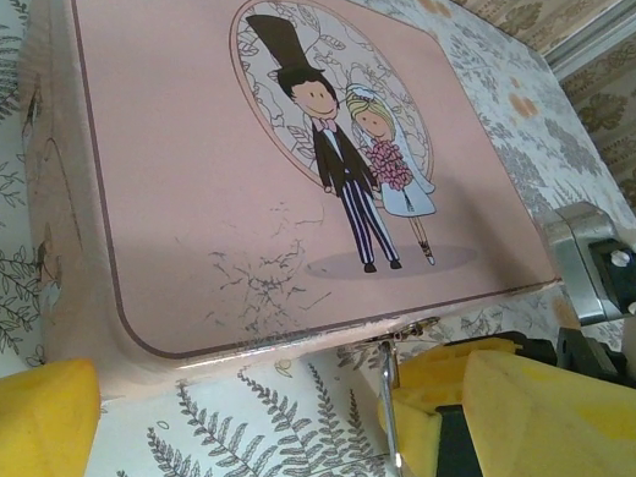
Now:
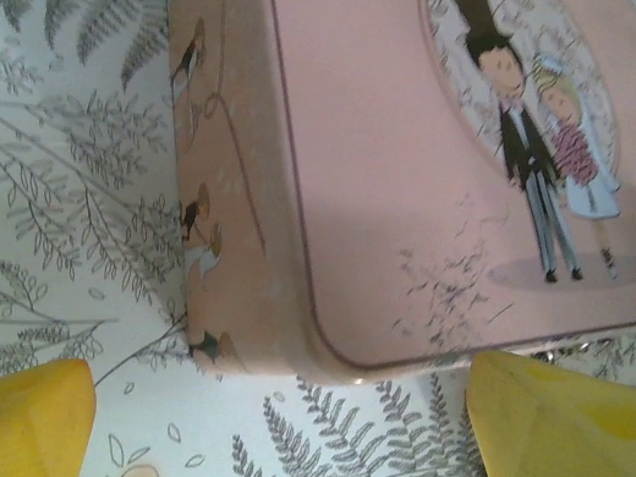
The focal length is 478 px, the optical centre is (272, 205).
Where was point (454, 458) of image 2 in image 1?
[347, 455]
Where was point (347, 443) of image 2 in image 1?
[239, 459]
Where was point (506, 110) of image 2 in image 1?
[320, 130]
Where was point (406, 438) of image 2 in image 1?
[298, 444]
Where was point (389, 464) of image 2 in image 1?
[284, 472]
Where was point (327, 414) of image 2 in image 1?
[214, 434]
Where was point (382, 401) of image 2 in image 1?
[269, 413]
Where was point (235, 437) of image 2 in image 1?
[119, 472]
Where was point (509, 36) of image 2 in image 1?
[320, 71]
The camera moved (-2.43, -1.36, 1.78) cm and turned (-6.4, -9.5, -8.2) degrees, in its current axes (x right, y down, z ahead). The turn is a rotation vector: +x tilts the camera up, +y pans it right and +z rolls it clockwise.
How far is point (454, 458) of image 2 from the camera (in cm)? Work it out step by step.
In image 1: (347, 455)
Lens distortion: small
Corrected for the turn = (347, 455) rotated by (6.4, 9.5, 8.2) degrees = (392, 411)
Shift in x = 392 - 454 = -62 px
Pixels from centre = 392 - 272 = 120 px
Depth = (focal length · move right - pixels from centre · move ahead) / shift = (478 · (-2.43) - 120 · 1.78) / (-62) = (-1161.54 - 213.6) / (-62) = -1375.14 / (-62) = 22.2 cm
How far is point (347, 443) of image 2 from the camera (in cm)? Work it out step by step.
In image 1: (239, 459)
Lens distortion: small
Corrected for the turn = (239, 459) rotated by (6.4, 9.5, 8.2) degrees = (288, 392)
Shift in x = 288 - 347 = -59 px
Pixels from centre = 288 - 272 = 16 px
Depth = (focal length · move right - pixels from centre · move ahead) / shift = (478 · (-2.43) - 16 · 1.78) / (-59) = (-1161.54 - 28.48) / (-59) = -1190.02 / (-59) = 20.2 cm
